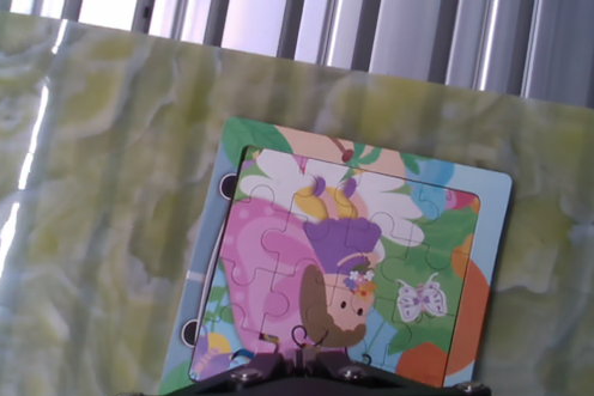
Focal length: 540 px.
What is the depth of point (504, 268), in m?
0.272
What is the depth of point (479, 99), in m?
0.280
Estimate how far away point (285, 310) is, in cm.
27.1
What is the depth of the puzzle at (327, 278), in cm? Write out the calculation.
Physical span: about 14.8 cm
Opposite edges: (195, 251), (484, 311)
Span in the image = sqrt((484 - 195)^2 + (311 - 251)^2) = 295 px
Distance = focal length * physical span / span in the image = 540 * 14.8 / 295 = 27.1 cm
